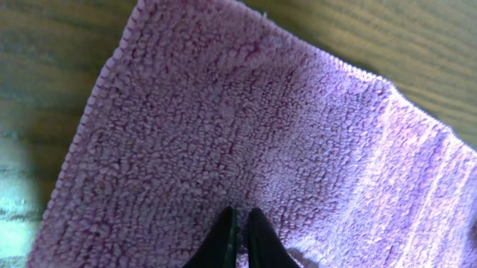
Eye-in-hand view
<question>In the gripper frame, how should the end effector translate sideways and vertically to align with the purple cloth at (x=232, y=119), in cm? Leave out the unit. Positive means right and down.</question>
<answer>[-0.2, -3.8]</answer>
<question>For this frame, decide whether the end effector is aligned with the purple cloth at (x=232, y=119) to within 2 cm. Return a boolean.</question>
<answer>False</answer>
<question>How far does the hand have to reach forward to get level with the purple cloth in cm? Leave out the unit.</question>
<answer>1.1</answer>
